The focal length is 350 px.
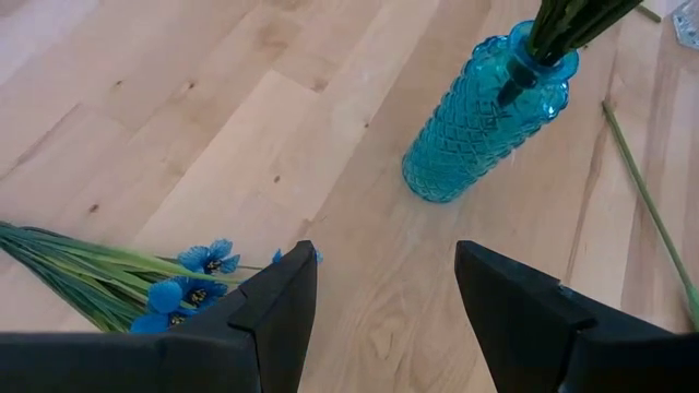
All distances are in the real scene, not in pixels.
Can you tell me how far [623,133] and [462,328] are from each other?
256 millimetres

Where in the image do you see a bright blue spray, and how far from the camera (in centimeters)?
[187, 277], 18.8 centimeters

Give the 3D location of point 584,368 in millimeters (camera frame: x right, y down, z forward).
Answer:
(36, 26, 55)

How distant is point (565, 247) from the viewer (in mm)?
279

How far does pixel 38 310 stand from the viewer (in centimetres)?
20.1

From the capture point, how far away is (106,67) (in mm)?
263

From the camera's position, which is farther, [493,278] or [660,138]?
[660,138]

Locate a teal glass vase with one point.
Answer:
[480, 109]

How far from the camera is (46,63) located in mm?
255

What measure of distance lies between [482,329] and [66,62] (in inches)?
12.82

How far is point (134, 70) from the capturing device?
0.874ft

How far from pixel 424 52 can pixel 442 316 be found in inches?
9.12

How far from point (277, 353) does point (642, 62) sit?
1.591ft

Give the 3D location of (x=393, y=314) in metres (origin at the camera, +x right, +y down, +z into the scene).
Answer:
(0.028, 0.077, 0.237)

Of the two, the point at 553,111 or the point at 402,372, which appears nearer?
the point at 553,111

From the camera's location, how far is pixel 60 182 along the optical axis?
0.23m

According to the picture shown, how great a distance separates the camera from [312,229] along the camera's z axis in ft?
0.81

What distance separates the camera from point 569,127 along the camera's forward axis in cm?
32.6
